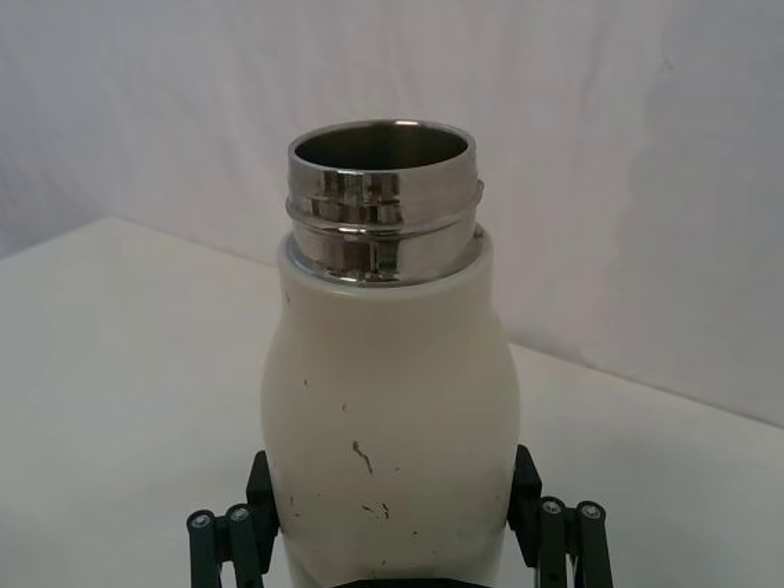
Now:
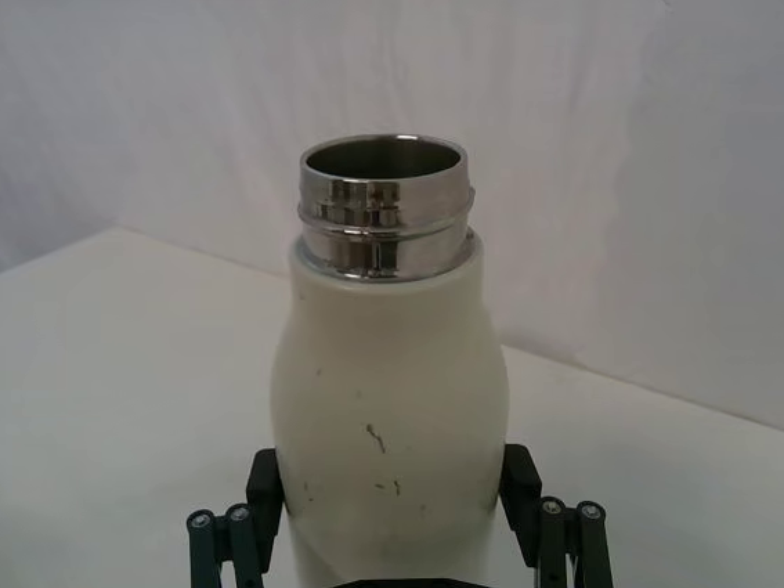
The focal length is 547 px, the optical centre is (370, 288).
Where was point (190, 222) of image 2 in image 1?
[185, 211]
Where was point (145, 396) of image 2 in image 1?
[138, 392]
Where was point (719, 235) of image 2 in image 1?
[738, 231]
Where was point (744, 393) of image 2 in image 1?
[759, 395]
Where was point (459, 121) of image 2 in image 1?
[465, 108]
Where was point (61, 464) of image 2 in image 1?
[50, 463]
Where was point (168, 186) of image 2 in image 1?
[162, 174]
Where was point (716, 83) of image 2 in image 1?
[741, 69]
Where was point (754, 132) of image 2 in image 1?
[779, 121]
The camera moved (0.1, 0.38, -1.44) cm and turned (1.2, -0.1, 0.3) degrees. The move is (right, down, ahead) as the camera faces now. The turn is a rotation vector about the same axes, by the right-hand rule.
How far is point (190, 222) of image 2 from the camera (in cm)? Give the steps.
Same point in image 1: (185, 211)
Lens distortion: small
With the camera's turn undone = (185, 211) rotated by (-1.2, 0.1, -0.3) degrees = (186, 224)
Disparity in x = 186 - 190 = -4 px, too small to triangulate
Depth by eye: about 58.8 cm
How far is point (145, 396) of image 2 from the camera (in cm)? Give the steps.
Same point in image 1: (138, 392)
Lens distortion: small
With the camera's turn undone = (138, 392) rotated by (-1.2, 0.1, -0.3) degrees = (139, 405)
Disparity in y = 405 - 396 = 9 px, too small to triangulate
Depth by eye: about 40.5 cm
